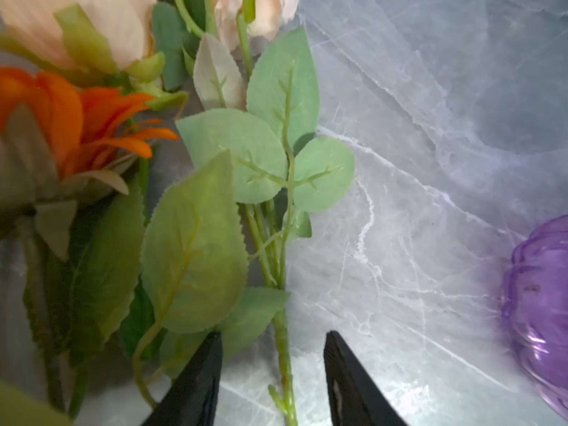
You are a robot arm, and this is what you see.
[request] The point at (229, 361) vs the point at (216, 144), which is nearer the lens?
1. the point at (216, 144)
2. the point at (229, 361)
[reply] 1
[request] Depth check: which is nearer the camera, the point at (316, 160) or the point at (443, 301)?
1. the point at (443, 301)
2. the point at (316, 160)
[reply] 2
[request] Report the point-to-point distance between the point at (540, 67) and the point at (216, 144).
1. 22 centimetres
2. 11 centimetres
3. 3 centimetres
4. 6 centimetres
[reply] 1
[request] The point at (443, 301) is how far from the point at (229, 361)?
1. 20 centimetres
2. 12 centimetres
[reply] 2
